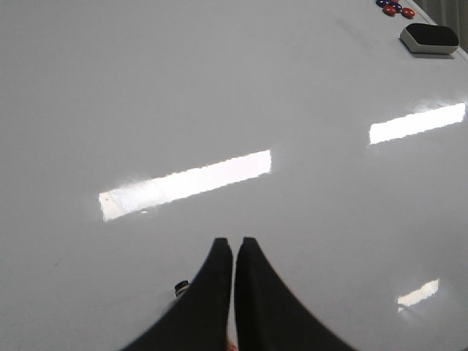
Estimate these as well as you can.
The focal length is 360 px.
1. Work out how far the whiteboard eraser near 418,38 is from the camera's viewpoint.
65.4 centimetres.
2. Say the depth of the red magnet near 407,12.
72.0 centimetres.
